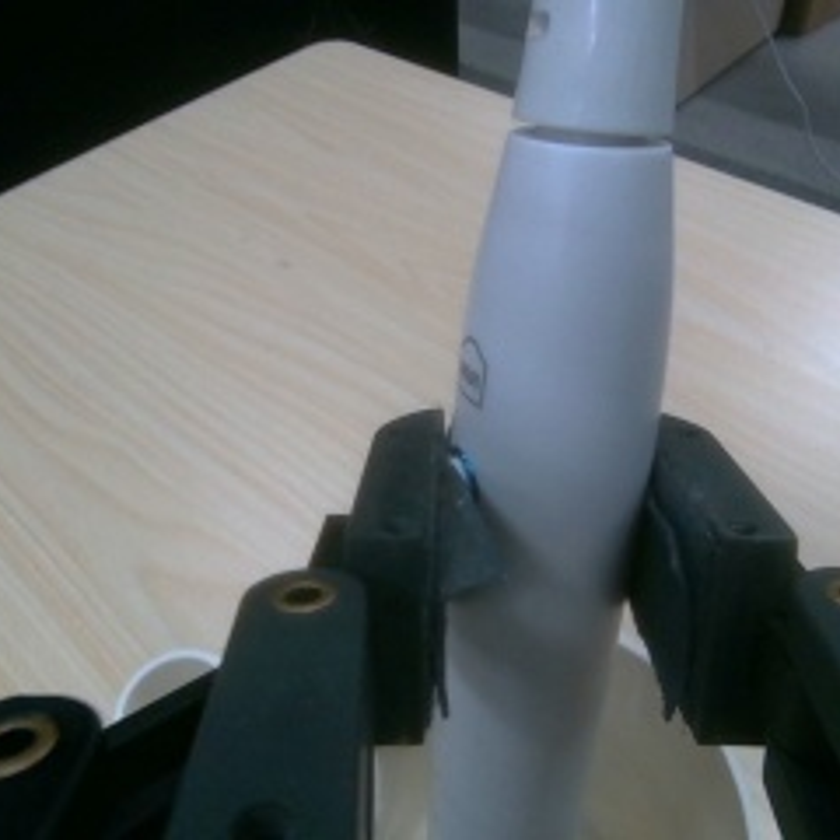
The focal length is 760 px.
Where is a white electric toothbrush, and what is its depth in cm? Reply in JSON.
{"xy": [572, 288], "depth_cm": 8.2}
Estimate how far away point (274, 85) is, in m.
0.513
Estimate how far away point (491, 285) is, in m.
0.086
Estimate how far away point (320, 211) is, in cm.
41.5
